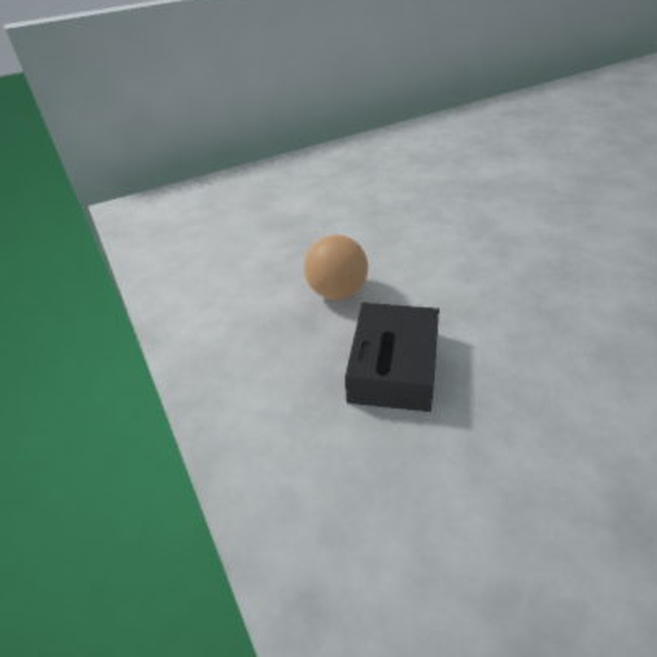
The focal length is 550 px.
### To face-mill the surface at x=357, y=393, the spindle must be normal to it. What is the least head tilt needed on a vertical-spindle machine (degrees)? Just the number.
90

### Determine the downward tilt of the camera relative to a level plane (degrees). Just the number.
43

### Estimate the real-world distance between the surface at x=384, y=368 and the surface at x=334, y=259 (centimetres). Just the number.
11.6

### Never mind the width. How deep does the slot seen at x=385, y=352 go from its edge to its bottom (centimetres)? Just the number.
2.2

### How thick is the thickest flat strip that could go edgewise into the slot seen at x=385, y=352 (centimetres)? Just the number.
1.2

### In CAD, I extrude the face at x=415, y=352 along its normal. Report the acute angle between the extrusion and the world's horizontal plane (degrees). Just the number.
90

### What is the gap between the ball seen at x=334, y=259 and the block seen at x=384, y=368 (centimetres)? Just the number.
2.8

